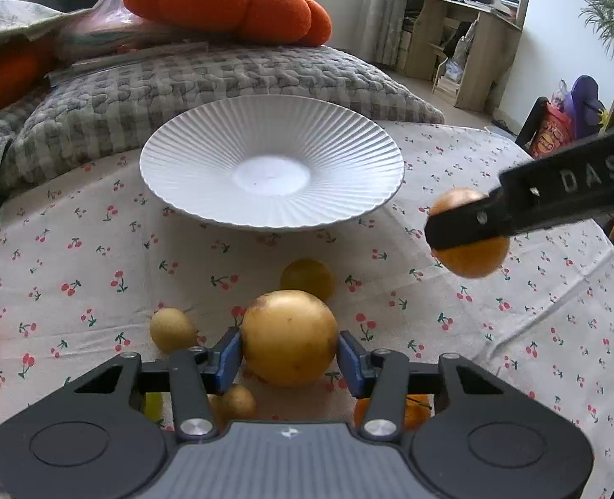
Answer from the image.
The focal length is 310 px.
Q: How far does the point at 552,306 lie from the point of view of this shot?
A: 0.214 meters
Q: Find the distance between the point at 149,275 and the camera.
A: 0.191 meters
Q: Estimate the camera's range to the point at 122,309.
A: 0.170 meters
Q: Who is nearer to the camera, the point at 339,2 or the point at 179,104?
A: the point at 179,104
Q: the point at 84,370 vs the point at 514,276, which is further away
A: the point at 514,276
Q: How far does the point at 149,275 sit from the point at 339,2?
A: 2.435 meters
Q: Measure the straight-line distance from the point at 552,306 to the point at 84,370.
A: 0.361 meters
